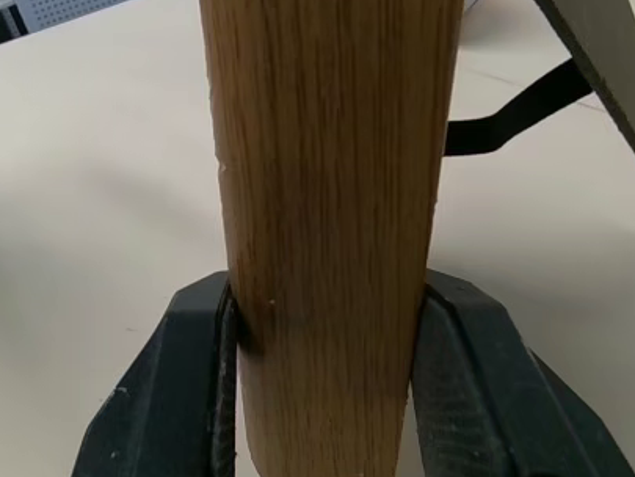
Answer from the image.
How much distance separates the camera from pixel (248, 77)? A rough figure will do. About 7 centimeters.
How much distance separates the camera from pixel (348, 444)? A rough figure will do. About 10 centimeters.
How much distance separates the camera from pixel (430, 336)? A rough figure will do. About 9 centimeters.
How much distance separates the camera from pixel (301, 69)? A rough figure will do. About 7 centimeters.
How much distance separates the camera from pixel (218, 287)? A rough figure will do. About 9 centimeters.
How much distance separates the camera from pixel (403, 142)? A rough figure will do. About 7 centimeters.
